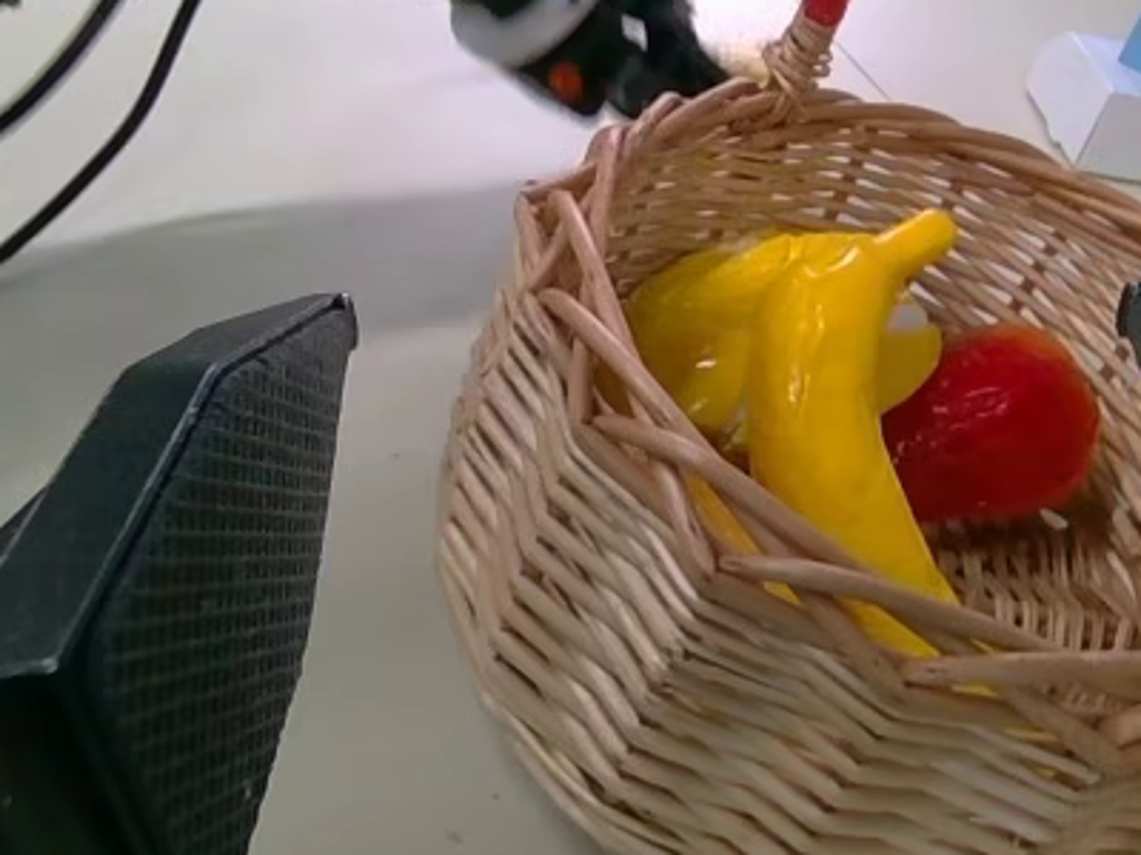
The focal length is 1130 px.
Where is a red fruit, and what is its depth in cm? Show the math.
Position in the image: (991, 426)
Opposite edges: (969, 331), (1015, 516)
Size in pixels = sqrt((1015 - 969)^2 + (516 - 331)^2) = 191 px
Real size: about 4.9 cm
Depth = focal length * real size / size in pixels = 1130 * 4.9 / 191 = 29.0 cm
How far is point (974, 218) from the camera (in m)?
0.317
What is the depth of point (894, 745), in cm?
17.4
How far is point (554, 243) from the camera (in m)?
0.217
